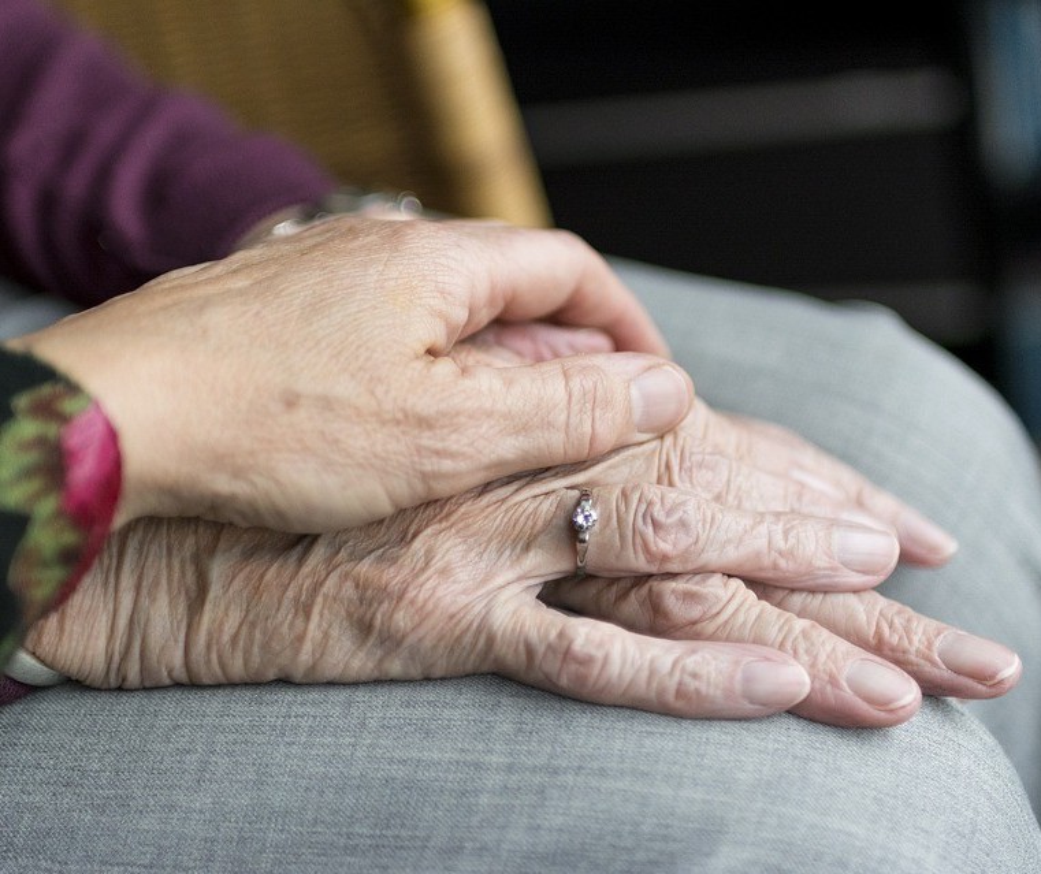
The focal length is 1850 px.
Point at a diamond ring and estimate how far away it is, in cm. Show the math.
Position in the image: (583, 528)
Edge pixels: (580, 576), (586, 488)
Size in pixels = √((586 − 580)² + (576 − 488)²) = 88 px
Physical size ≈ 1.8 cm
Depth = focal length × physical size ÷ size in pixels = 1850 × 1.8 ÷ 88 = 37.8 cm
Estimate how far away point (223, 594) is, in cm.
37.9
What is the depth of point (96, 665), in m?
0.379
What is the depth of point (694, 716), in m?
0.359
